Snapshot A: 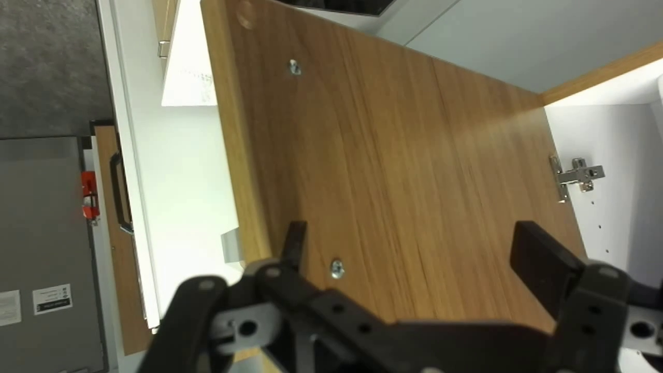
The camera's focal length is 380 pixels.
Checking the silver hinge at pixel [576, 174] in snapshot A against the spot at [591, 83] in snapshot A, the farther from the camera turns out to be the silver hinge at pixel [576, 174] in snapshot A.
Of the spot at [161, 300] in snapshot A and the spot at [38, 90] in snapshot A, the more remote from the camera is the spot at [38, 90] in snapshot A.
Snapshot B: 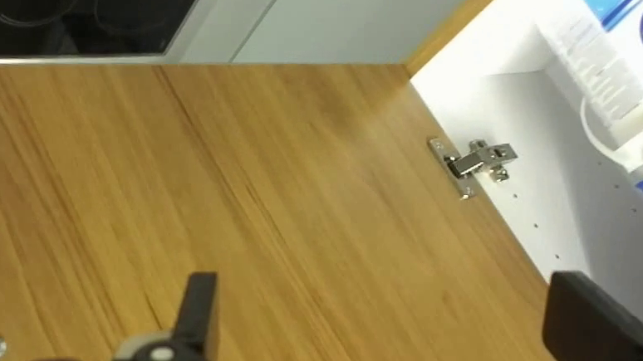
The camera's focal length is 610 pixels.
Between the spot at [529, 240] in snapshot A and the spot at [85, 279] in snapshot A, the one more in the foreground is the spot at [529, 240] in snapshot A.
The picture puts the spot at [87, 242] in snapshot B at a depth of 26.7 centimeters.
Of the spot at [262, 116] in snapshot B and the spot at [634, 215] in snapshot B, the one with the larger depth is the spot at [634, 215] in snapshot B.
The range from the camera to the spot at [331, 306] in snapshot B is 34.7 centimeters.
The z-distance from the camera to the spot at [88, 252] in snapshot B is 26.5 centimeters.
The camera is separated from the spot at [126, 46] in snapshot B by 119.5 centimeters.
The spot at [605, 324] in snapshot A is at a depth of 8.6 centimeters.
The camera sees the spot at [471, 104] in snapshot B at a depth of 61.8 centimeters.
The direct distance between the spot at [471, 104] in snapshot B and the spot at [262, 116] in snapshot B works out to 28.6 centimeters.
